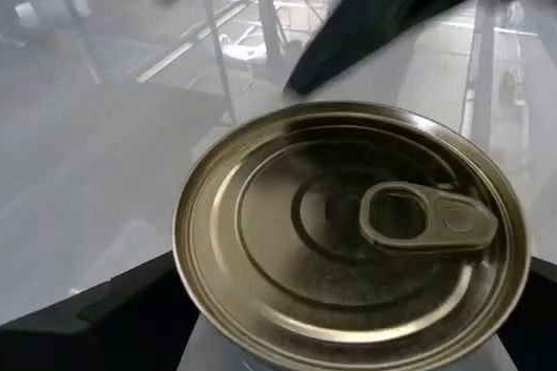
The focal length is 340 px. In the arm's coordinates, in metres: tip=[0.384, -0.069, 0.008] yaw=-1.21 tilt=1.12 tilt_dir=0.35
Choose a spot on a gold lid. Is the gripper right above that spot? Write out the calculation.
Gold lid: at (349, 233)
Where the gripper would land: (341, 252)
Gap right in the picture ~ -0.001 m
Gap up in the picture ~ -0.010 m (measured parallel to the ground, though from here the point appears above the landing spot)
Picture right, in the arm's axes = (cos(yaw), sin(yaw)) = (cos(-1.21), sin(-1.21)) = (0.353, -0.936)
Picture up, in the arm's axes = (-sin(yaw), cos(yaw)) = (0.936, 0.353)
Move = gap right * picture right + gap up * picture up = -0.001 * (0.353, -0.936) + (-0.010) * (0.936, 0.353) = (-0.010, -0.003) m
New position = tip + move = (0.384, -0.069) + (-0.010, -0.003) = (0.374, -0.072) m
Distance to move = sqrt((-0.010)**2 + (-0.003)**2) = 0.010 m
Lined up (within 0.02 m)? 0.010 < 0.02, so yes
